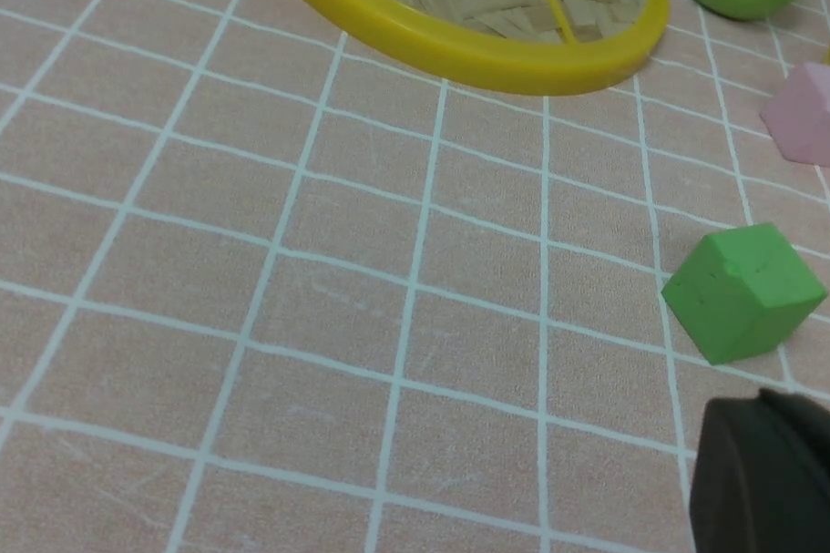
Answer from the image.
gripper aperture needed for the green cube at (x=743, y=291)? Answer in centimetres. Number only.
4.6
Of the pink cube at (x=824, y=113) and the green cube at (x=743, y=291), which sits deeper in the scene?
pink cube
